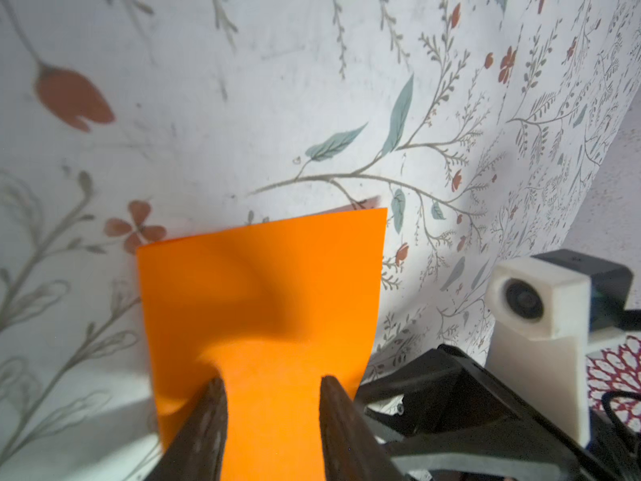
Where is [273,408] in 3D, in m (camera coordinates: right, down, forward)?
(-0.021, 0.066, 0.113)

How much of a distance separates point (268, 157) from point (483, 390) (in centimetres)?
17.7

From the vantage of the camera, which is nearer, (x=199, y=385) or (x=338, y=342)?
(x=199, y=385)

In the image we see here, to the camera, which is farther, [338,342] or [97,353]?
[338,342]

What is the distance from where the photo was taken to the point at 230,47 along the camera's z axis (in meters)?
0.06

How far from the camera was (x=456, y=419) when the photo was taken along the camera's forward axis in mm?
184

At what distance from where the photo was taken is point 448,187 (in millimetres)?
164

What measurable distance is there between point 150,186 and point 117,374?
0.160 ft

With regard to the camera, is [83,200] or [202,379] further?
[202,379]

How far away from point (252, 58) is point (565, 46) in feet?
0.81

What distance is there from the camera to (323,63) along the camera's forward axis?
8.0 centimetres

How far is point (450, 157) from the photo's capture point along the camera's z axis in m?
0.15

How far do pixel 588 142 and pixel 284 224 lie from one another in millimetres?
447

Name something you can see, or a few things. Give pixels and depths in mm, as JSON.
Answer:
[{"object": "sheet", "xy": [259, 290], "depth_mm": 89}]

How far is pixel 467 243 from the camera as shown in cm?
21.7

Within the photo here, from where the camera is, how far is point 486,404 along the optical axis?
0.559 feet

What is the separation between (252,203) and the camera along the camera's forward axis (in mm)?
78

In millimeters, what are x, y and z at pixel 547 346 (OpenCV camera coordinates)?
(113, 51, 160)
